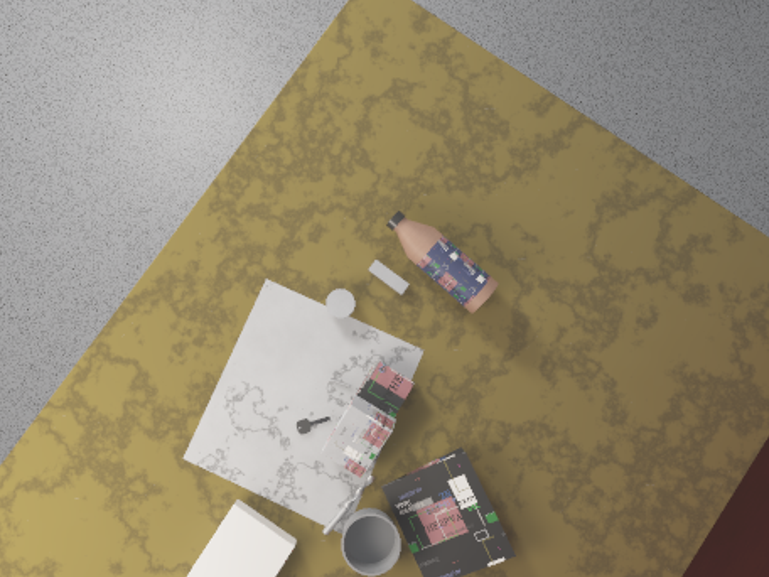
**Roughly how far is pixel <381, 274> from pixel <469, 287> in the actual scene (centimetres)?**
13.4 centimeters

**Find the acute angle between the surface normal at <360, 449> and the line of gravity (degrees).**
22 degrees

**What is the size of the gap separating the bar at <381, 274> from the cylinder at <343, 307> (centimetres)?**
4.5 centimeters

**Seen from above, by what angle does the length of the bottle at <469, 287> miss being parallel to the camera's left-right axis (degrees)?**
41 degrees

